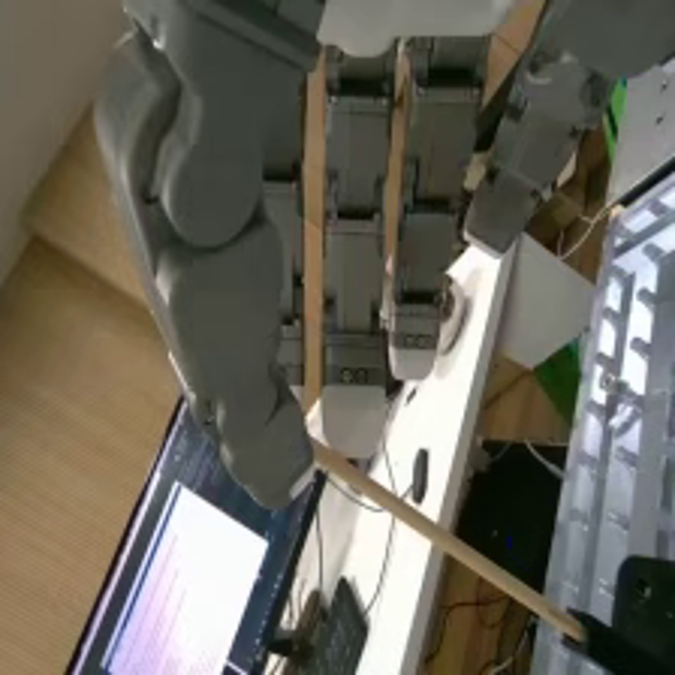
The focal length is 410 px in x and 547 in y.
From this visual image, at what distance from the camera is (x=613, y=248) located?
0.282 meters

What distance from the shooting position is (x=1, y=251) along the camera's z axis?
2.310 m

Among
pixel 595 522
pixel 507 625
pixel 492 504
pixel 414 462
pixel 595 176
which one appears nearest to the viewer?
pixel 595 522

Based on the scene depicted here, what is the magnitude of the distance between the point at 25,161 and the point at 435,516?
2.632 meters

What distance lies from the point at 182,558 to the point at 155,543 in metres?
0.058

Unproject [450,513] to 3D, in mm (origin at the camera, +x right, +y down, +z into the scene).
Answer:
(136, 168, 518)

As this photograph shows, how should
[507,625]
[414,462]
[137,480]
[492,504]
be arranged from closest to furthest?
[414,462]
[492,504]
[507,625]
[137,480]

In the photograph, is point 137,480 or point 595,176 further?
point 137,480

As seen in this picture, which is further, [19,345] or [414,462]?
[19,345]

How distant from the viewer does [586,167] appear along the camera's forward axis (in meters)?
1.891

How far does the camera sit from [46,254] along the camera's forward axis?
247.3 cm

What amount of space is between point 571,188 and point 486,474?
52.80 inches

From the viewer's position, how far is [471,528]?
93.2 cm

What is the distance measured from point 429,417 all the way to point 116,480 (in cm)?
223.3

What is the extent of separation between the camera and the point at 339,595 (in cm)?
70.1

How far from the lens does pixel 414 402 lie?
0.761 m

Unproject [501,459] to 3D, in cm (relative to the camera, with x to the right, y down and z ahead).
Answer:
(35.4, 20.6, 91.2)

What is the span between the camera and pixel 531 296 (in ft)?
2.104

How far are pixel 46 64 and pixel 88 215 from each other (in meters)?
0.588

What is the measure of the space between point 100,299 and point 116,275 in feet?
0.778

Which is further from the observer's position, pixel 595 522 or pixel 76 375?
pixel 76 375

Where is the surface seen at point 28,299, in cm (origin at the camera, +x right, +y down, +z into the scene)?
(-184.3, -16.0, 240.7)

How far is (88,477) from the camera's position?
7.502ft
